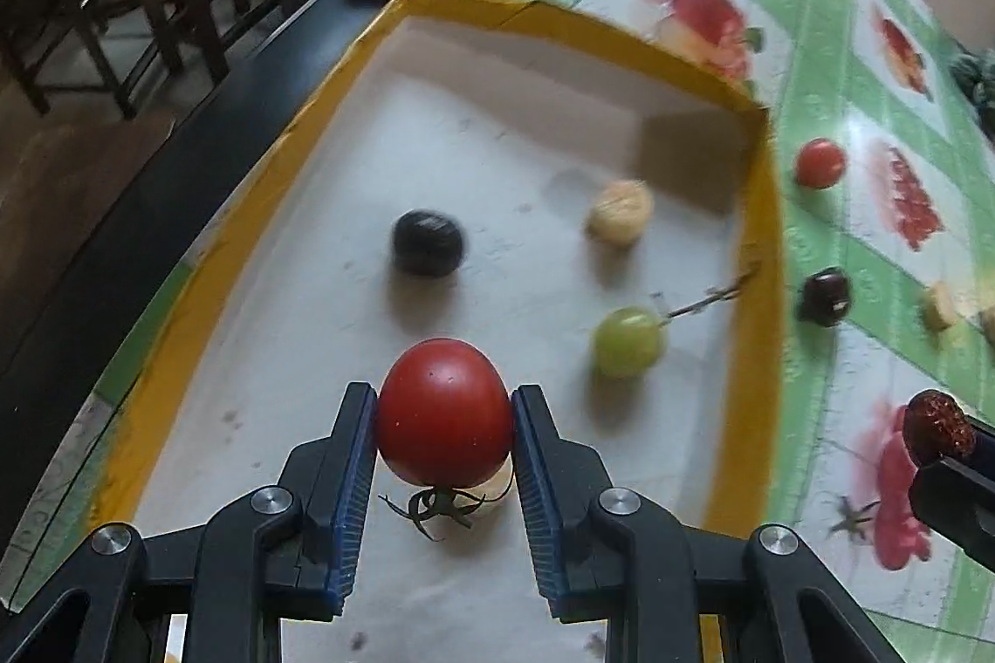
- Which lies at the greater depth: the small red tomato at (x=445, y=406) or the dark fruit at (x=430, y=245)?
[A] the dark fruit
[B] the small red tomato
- A
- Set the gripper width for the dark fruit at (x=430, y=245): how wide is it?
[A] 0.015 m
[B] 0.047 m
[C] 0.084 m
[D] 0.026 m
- D
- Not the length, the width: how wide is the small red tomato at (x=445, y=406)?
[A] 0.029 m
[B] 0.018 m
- A
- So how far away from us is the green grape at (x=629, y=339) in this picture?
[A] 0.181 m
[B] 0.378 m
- A
